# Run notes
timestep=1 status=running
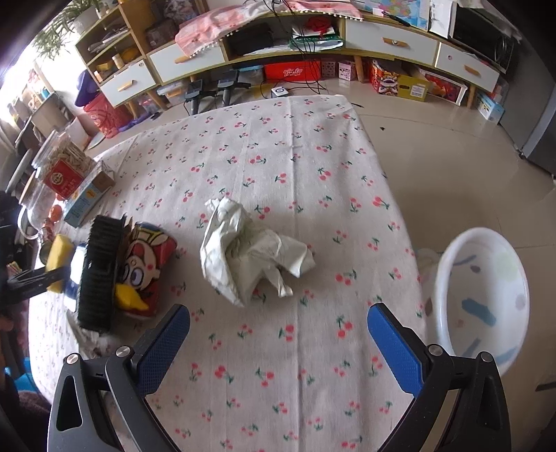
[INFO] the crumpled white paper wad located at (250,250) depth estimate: 0.157 metres
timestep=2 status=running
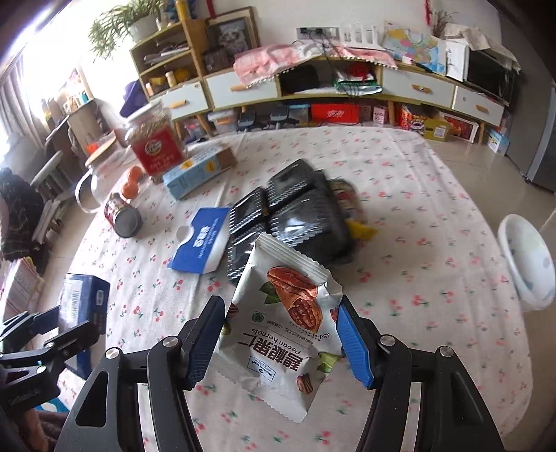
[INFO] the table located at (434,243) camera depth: 0.206 metres
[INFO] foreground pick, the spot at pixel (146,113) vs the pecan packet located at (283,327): the pecan packet located at (283,327)
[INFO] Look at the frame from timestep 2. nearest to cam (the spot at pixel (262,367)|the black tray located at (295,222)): the spot at pixel (262,367)
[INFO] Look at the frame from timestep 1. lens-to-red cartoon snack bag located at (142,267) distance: 0.157 metres
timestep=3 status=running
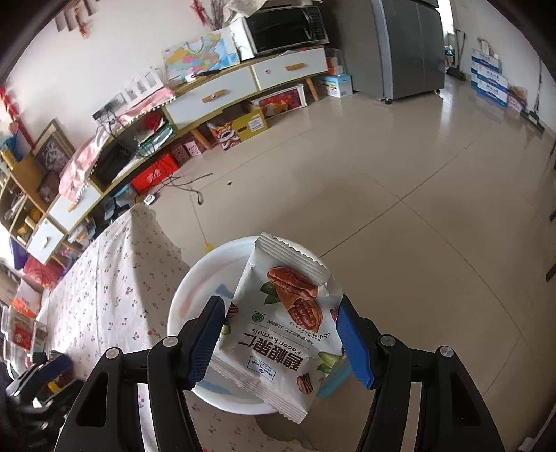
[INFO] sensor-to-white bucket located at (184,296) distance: 0.233 metres
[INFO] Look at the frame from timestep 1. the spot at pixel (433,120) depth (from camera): 0.670 metres
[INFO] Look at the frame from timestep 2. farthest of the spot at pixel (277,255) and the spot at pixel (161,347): the spot at pixel (277,255)
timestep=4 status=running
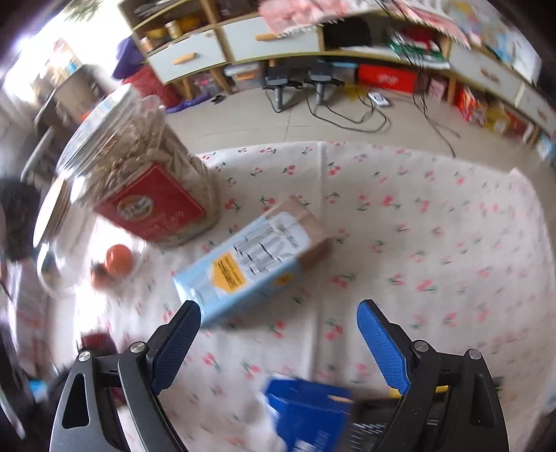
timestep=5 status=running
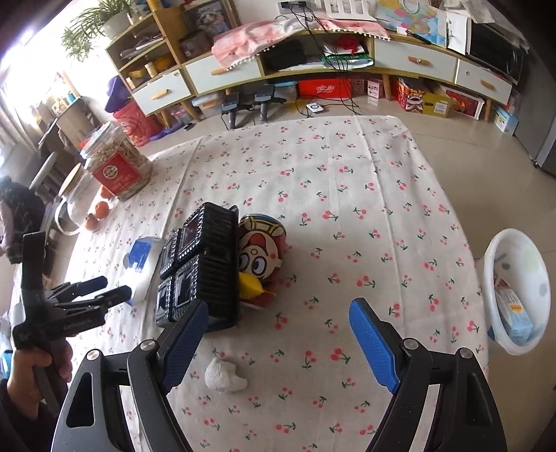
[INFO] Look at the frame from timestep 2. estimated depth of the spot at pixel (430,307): 0.168 metres
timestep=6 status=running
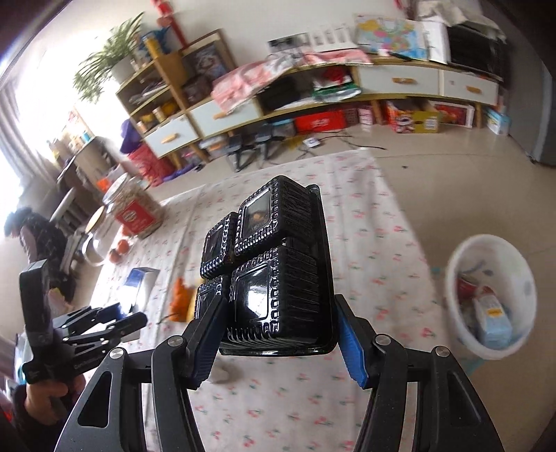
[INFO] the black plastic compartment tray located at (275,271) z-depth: 0.104 metres
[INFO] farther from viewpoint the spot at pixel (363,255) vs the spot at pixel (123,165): the spot at pixel (123,165)
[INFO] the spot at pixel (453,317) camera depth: 0.188 metres
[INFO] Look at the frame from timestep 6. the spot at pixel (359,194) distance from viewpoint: 0.328 metres
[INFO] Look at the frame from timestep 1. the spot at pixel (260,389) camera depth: 0.147 metres
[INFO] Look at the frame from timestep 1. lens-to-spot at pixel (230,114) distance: 0.284 metres
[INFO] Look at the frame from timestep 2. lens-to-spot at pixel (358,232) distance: 0.172 metres
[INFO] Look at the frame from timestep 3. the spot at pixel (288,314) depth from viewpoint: 0.116 metres
